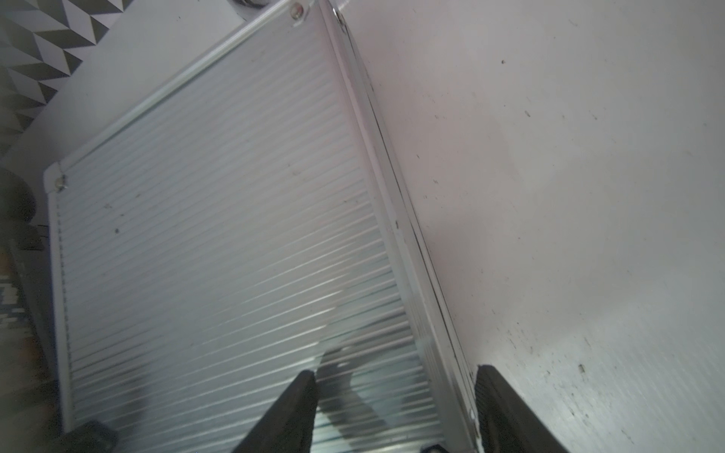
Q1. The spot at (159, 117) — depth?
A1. 4.9 inches

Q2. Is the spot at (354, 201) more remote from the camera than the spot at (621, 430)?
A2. no

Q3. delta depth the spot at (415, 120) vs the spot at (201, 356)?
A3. 2.2 inches

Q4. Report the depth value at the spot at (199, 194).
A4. 4.5 inches

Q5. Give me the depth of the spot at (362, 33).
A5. 7.2 inches

